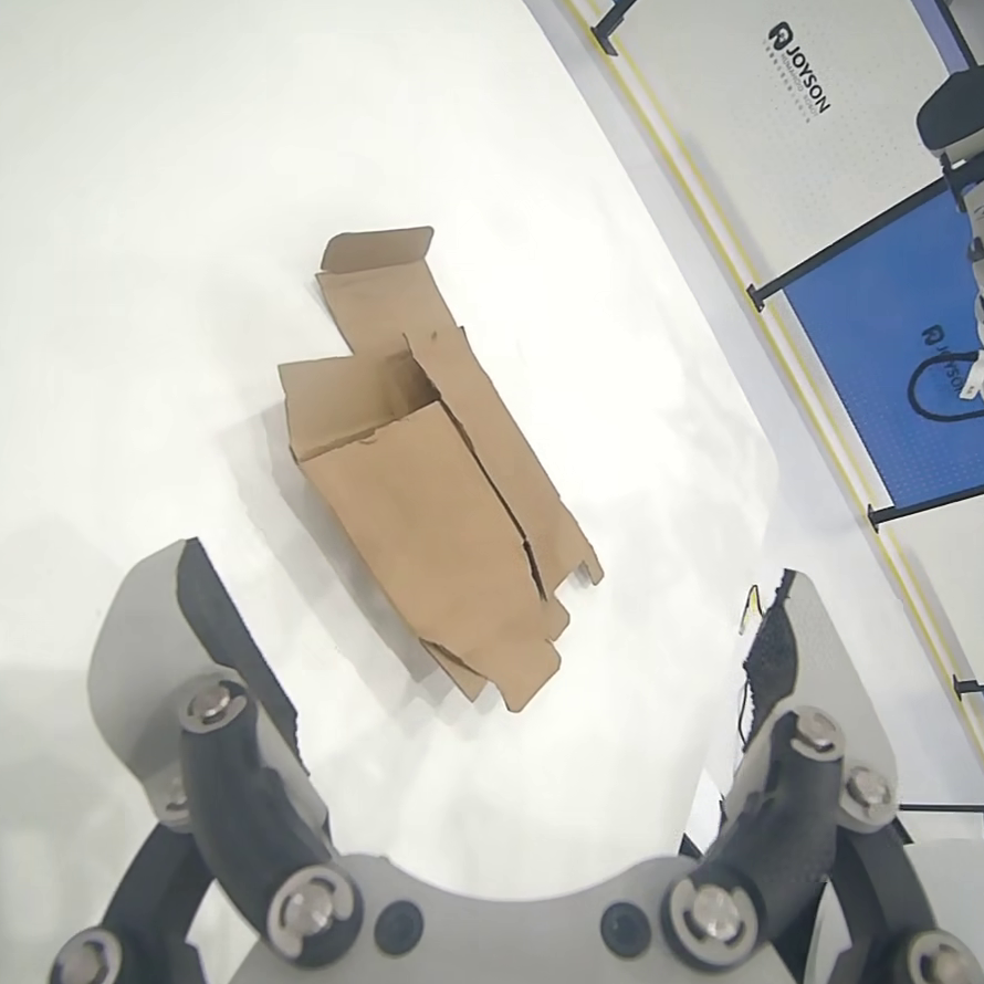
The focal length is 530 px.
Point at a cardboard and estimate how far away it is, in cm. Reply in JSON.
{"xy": [404, 435], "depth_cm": 22.8}
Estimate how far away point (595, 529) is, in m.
0.357
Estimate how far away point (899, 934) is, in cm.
6.6
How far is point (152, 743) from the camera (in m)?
0.076
